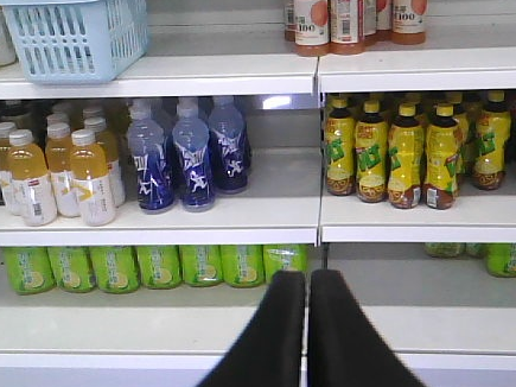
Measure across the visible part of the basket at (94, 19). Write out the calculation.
Physical span ≈ 24.9 cm
Edge pixels: (6, 19), (146, 19)
Span in pixels = 146 - 6 = 140 px
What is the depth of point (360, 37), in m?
1.073
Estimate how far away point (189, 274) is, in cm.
113.5
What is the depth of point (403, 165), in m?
1.103
